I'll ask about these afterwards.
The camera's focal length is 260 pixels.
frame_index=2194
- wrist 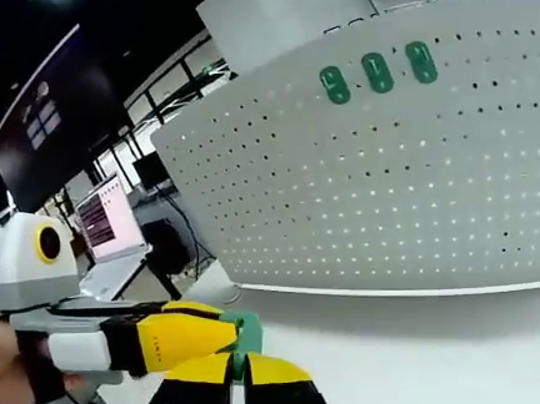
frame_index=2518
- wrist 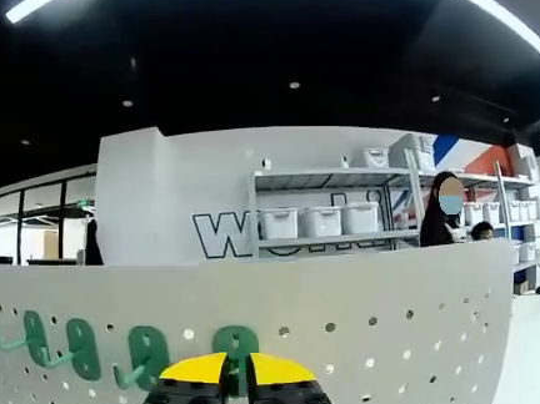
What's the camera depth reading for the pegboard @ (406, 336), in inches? 5.1 inches
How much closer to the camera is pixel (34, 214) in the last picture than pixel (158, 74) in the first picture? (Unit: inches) 34.4 inches
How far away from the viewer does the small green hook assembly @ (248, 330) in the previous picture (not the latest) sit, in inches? 5.0 inches
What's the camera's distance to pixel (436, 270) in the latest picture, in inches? 5.5 inches
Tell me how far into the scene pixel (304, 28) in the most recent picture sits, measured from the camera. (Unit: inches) 67.2 inches
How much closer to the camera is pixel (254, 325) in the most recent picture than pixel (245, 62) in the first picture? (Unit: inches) 95.4 inches
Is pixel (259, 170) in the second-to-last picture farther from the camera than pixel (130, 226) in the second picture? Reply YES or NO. NO
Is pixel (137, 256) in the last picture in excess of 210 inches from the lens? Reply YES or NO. NO
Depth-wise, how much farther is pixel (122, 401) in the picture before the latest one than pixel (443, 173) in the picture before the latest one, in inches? 2.8 inches
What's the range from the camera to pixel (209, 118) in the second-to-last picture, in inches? 14.6 inches
